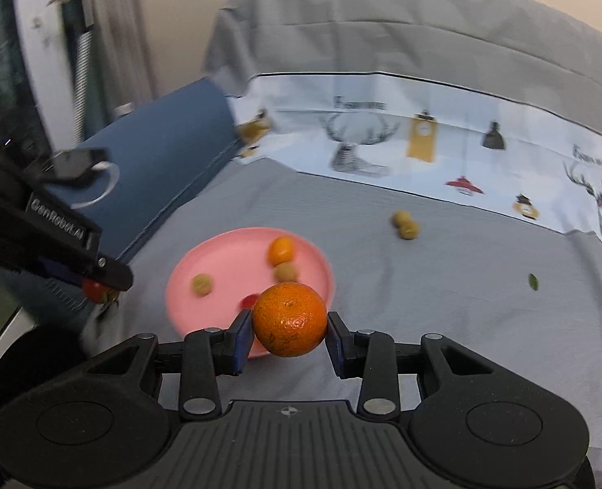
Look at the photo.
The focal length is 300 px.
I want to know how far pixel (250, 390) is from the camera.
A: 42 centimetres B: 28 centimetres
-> B
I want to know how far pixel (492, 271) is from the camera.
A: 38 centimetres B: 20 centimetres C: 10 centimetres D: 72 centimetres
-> A
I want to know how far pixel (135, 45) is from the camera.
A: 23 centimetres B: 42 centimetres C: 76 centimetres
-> C
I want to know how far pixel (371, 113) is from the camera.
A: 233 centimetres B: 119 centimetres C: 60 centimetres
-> C
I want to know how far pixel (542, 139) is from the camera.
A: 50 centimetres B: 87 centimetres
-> A
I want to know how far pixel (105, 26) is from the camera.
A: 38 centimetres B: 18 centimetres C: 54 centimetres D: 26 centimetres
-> C
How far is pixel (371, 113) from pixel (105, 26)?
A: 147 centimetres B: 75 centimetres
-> B
